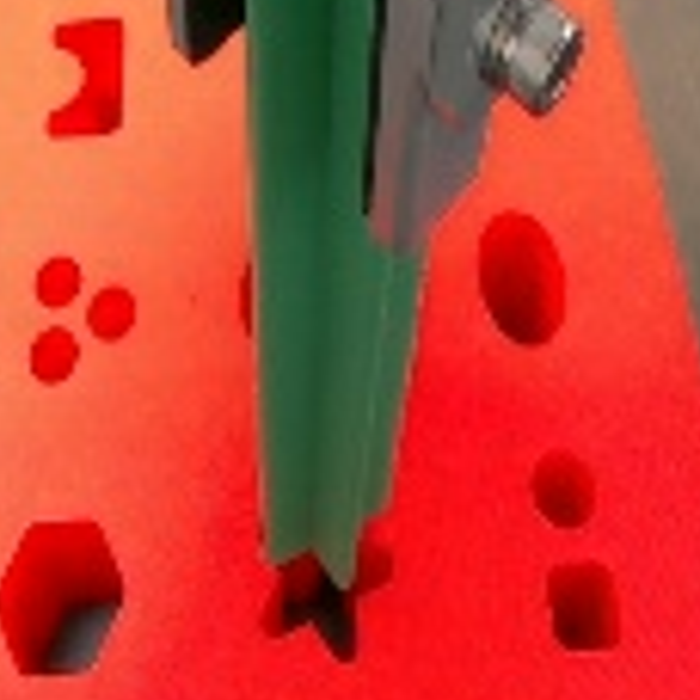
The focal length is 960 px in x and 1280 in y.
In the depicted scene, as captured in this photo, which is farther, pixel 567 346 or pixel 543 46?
pixel 567 346

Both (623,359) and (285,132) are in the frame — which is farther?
(623,359)

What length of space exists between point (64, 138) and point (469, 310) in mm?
149

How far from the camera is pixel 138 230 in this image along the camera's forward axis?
0.992 feet

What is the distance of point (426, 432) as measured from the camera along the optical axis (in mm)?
279

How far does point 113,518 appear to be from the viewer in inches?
10.42

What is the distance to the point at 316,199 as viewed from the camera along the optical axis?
163mm

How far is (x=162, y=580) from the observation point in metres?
0.259

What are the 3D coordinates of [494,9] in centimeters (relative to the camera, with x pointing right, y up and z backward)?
(1.7, 3.1, -11.8)

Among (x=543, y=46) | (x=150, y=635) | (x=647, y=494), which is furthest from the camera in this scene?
(x=647, y=494)

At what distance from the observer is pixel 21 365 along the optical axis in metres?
0.282

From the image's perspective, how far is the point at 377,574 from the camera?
0.273m

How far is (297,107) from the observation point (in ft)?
0.484

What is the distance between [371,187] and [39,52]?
0.227 m

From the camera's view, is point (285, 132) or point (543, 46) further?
point (285, 132)

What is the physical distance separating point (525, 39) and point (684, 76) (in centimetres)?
31.2

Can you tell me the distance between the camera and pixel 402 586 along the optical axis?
261 mm

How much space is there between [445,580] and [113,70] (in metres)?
0.191

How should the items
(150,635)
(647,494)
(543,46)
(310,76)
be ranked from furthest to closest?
(647,494)
(150,635)
(310,76)
(543,46)

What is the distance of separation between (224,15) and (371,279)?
42mm

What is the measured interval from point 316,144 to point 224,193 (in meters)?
0.160

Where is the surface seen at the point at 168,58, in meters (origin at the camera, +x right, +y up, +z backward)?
(-0.064, 0.077, -0.332)

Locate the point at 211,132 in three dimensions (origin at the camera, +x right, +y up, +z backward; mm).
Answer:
(-47, 55, -319)
